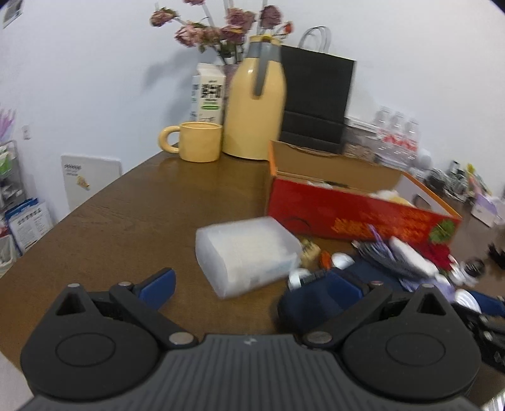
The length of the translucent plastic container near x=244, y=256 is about 9.6 centimeters.
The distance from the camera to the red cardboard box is 27.4 centimeters.
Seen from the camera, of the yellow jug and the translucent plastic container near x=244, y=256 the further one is the yellow jug.
